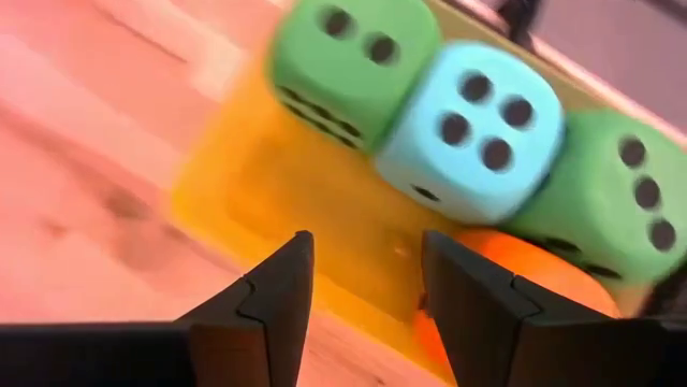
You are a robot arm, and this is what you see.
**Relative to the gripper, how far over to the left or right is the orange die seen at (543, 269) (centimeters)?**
9 to the right

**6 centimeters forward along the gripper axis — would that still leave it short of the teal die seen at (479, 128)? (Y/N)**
Y

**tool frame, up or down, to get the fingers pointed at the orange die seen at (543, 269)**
down

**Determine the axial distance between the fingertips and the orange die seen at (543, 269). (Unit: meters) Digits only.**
0.06

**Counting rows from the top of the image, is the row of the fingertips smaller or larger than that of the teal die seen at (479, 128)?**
larger

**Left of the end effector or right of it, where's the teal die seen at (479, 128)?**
right

